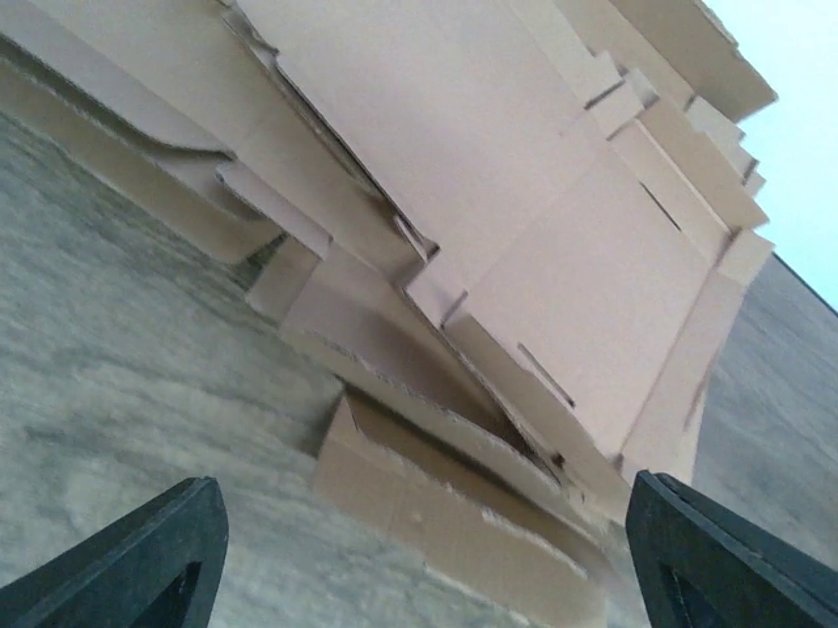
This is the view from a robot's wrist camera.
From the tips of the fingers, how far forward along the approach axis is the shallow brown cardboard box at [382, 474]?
4 inches.
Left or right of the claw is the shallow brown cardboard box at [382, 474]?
Left.
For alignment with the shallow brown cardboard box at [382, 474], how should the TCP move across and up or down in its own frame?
1 inch to the left, 3 inches down.
